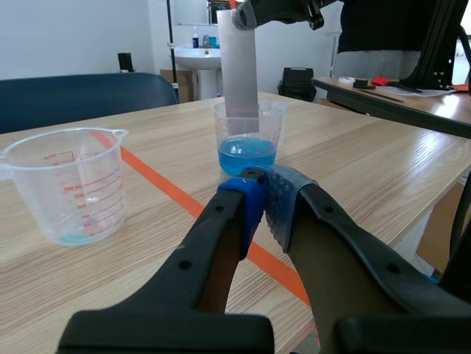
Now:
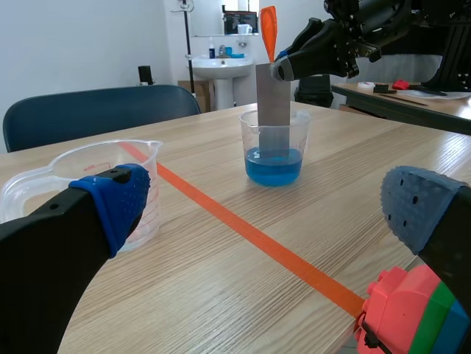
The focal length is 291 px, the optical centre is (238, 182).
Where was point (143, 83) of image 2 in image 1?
[123, 71]
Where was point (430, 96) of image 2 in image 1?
[407, 93]
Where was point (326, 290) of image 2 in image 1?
[290, 284]
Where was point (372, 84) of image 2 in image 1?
[352, 79]
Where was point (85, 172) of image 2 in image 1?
[45, 161]
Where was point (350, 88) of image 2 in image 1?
[331, 83]
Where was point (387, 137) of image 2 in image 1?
[363, 132]
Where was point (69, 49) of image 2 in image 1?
[44, 32]
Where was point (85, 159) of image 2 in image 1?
[44, 147]
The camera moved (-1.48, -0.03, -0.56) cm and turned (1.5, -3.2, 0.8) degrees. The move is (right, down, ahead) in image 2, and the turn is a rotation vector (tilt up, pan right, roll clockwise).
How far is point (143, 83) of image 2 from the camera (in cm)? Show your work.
Same point in image 1: (123, 71)
Lens distortion: small
Without the rotation = (123, 71) rotated by (-1.5, 3.2, -0.8) degrees = (141, 83)
Disparity in x = 141 - 143 = -2 px, too small to triangulate
Estimated depth ~ 190.4 cm
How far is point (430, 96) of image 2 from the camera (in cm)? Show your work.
Same point in image 1: (407, 93)
Lens distortion: small
Without the rotation = (407, 93) rotated by (-1.5, 3.2, -0.8) degrees = (427, 96)
Disparity in x = 427 - 430 = -3 px, too small to triangulate
Estimated depth ~ 88.7 cm
